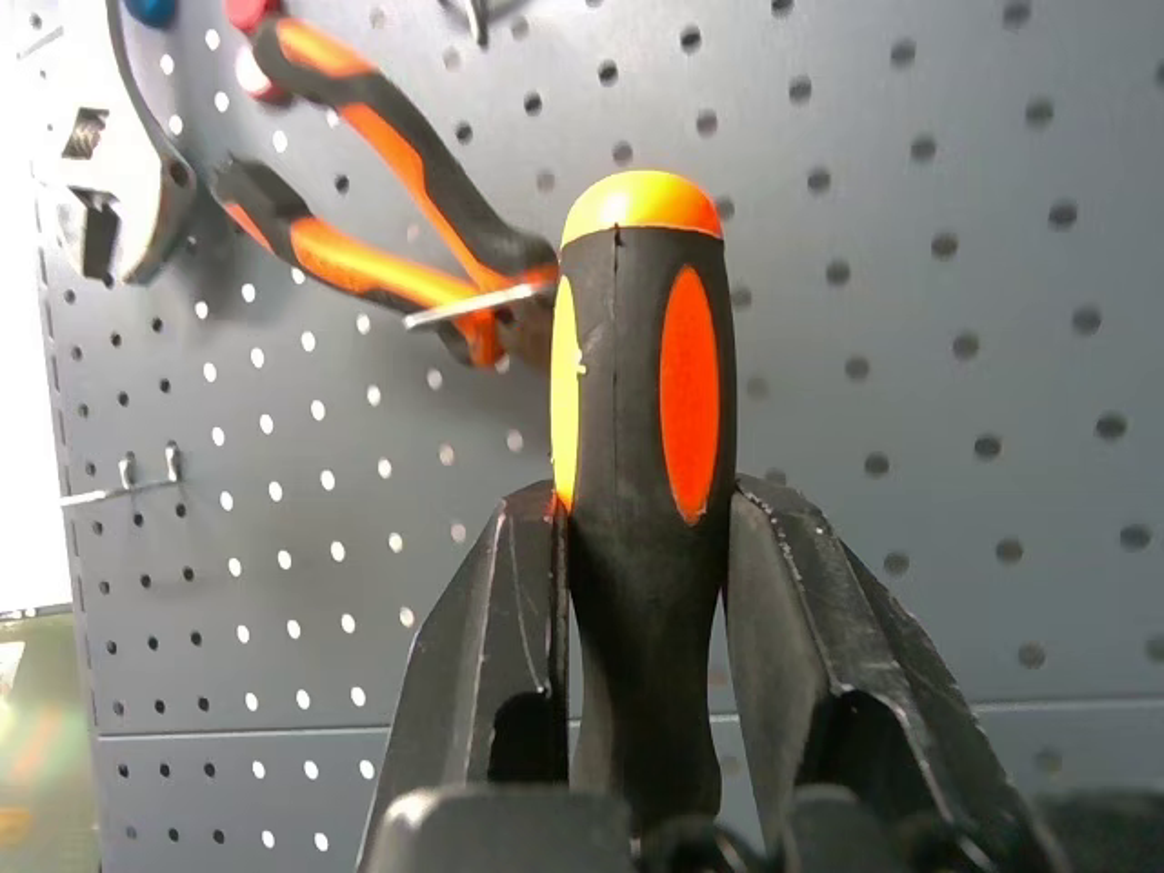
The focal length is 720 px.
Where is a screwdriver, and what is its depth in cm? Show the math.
Pixel: (644, 341)
Edges: (561, 501), (728, 501)
Apparent span = 728 − 561 = 167 px
True span ≈ 2.1 cm
Distance from the camera = focal length × true span ÷ apparent span = 720 × 2.1 ÷ 167 = 9.1 cm
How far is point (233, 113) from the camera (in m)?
0.262
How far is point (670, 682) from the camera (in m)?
0.089
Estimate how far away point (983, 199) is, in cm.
17.0
